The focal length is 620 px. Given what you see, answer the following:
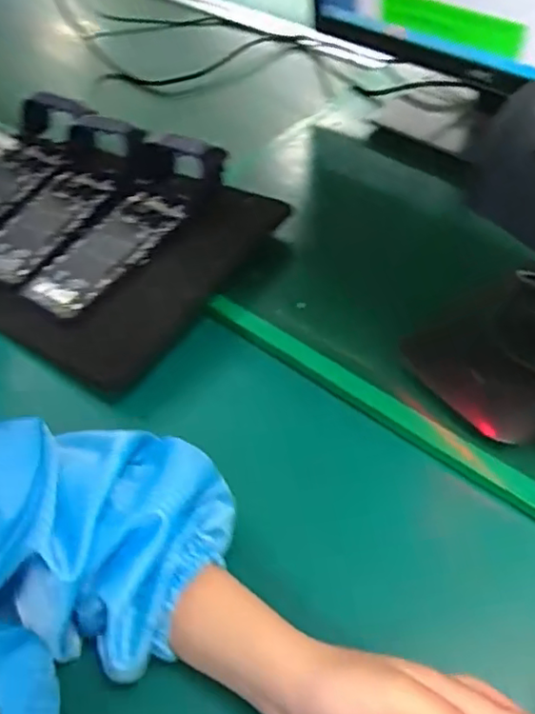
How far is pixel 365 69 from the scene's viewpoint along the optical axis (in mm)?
780

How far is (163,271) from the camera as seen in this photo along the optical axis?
0.541m

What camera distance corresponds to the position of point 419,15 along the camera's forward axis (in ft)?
1.917

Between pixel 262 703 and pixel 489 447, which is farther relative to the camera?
pixel 489 447

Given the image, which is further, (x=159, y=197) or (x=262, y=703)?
(x=159, y=197)

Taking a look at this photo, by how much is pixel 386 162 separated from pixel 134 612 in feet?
1.680

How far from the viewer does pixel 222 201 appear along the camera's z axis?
586 millimetres

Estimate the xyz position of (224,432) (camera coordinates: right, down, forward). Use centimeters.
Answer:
(-3.5, 6.2, 50.3)

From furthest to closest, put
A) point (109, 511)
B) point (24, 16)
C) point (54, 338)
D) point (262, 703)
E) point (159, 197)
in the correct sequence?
1. point (24, 16)
2. point (159, 197)
3. point (54, 338)
4. point (109, 511)
5. point (262, 703)

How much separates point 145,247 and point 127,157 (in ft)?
0.572

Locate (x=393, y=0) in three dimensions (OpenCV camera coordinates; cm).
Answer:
(12.1, -34.2, 59.1)

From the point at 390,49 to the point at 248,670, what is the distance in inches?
23.90

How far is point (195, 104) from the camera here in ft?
2.624

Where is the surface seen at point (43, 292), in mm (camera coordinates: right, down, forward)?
(-192, -55, 527)

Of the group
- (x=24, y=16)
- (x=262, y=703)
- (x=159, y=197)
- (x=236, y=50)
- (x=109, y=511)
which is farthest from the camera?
(x=24, y=16)

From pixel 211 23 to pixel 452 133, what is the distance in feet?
1.390

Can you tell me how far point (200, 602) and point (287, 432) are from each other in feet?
0.646

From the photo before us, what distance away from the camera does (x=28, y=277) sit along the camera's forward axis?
0.546 metres

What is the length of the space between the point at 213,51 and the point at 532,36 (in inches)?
17.72

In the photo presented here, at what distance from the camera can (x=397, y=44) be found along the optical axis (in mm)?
641

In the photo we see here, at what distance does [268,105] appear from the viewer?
76.4cm

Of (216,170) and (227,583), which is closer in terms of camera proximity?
(227,583)

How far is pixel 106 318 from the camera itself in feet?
1.670
